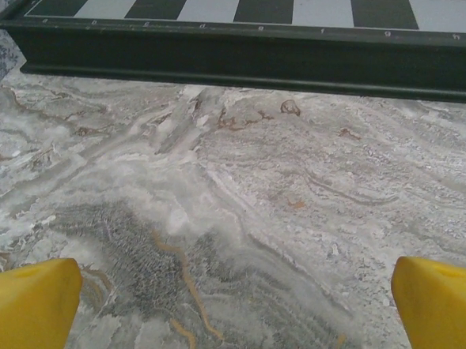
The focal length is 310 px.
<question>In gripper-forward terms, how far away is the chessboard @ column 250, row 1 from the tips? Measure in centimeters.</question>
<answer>18.7 cm</answer>
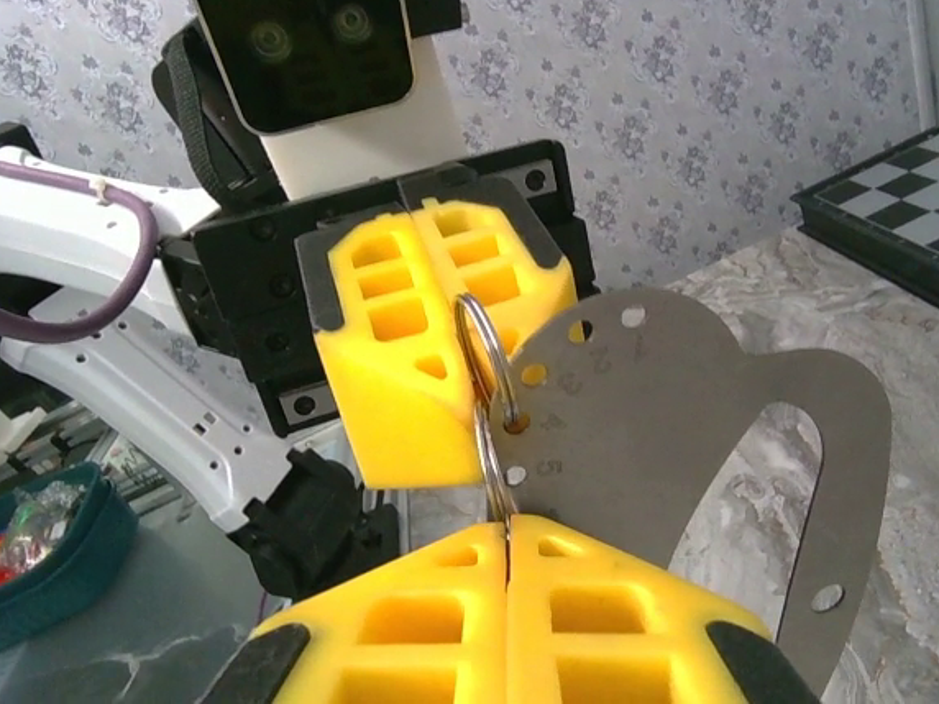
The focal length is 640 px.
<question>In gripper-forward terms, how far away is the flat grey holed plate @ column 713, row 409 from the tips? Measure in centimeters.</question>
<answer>1.8 cm</answer>
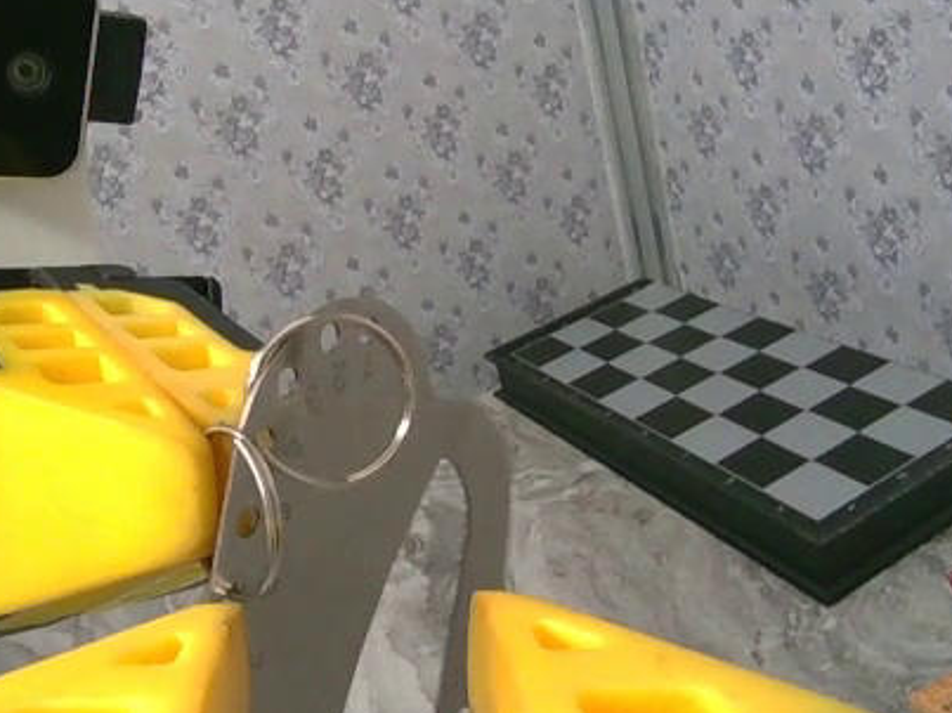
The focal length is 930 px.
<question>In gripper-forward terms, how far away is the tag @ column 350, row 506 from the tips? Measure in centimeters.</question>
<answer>2.7 cm</answer>
